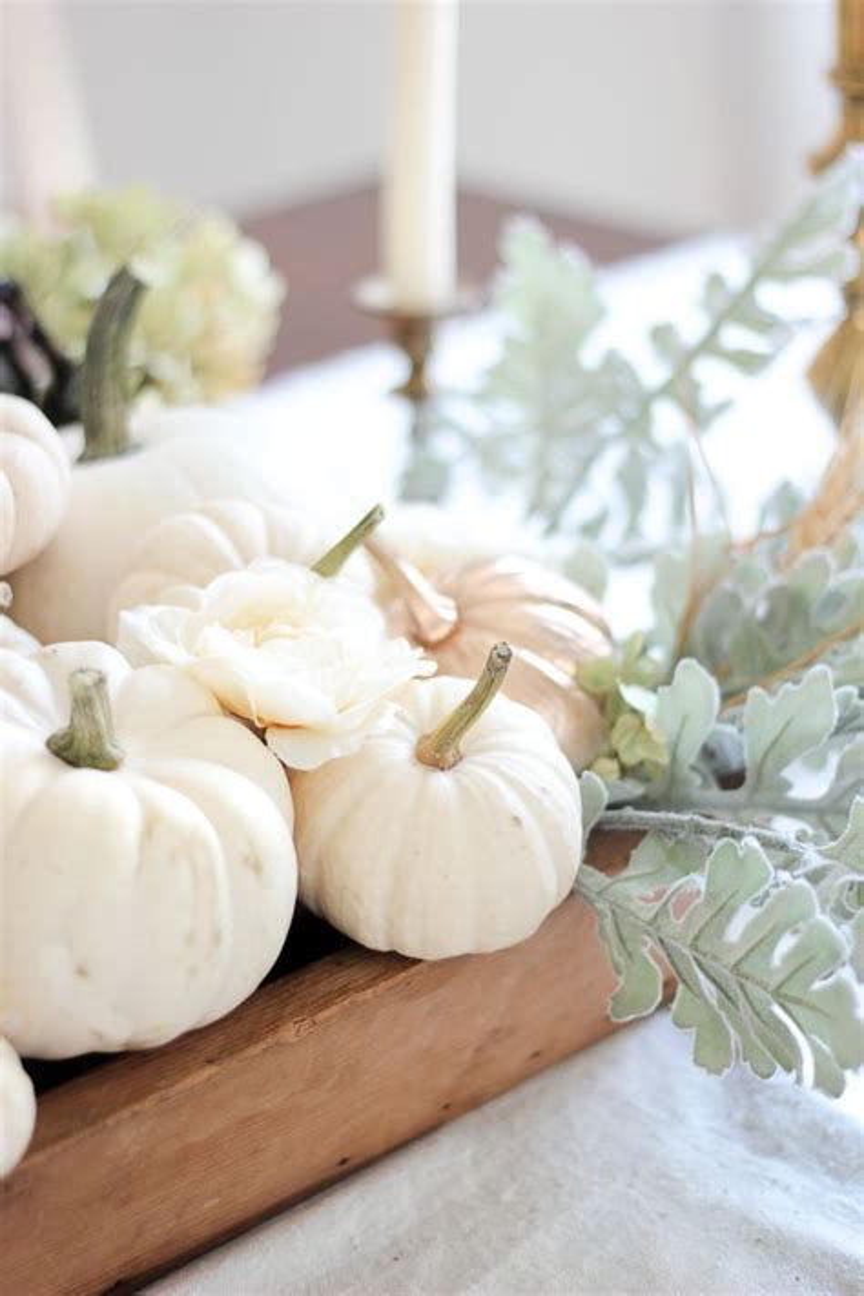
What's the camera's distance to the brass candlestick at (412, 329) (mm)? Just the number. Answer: 1131
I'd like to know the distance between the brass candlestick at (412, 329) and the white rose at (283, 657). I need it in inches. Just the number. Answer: 18.1
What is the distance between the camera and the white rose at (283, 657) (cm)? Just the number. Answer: 69.4
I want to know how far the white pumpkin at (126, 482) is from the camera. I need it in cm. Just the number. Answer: 81.7
